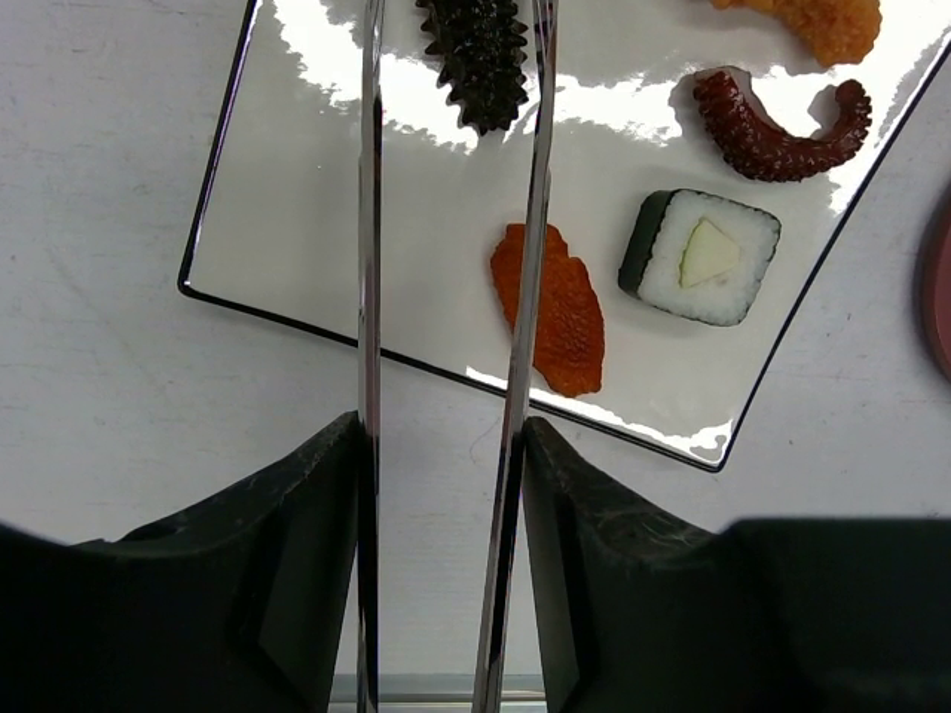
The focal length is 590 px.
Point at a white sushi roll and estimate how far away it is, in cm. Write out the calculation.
Position in the image: (702, 248)
Endpoints: (633, 232), (763, 278)
Apparent size = sqrt((763 - 633)**2 + (278 - 232)**2) = 138 px
Physical size ~ 4.6 cm
Depth = focal length * physical size / apparent size = 590 * 4.6 / 138 = 19.7 cm
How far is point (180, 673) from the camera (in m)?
0.060
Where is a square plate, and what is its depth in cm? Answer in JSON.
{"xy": [272, 244], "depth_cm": 20.0}
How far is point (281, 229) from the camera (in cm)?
20.0
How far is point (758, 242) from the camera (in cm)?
19.3
